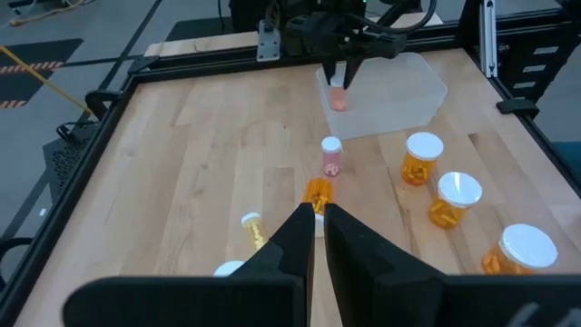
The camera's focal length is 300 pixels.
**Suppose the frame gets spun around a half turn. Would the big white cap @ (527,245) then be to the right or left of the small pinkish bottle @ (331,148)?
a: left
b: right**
a

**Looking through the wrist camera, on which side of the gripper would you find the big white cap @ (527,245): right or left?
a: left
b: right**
b

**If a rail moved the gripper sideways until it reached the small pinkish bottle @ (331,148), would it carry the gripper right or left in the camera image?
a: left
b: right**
b

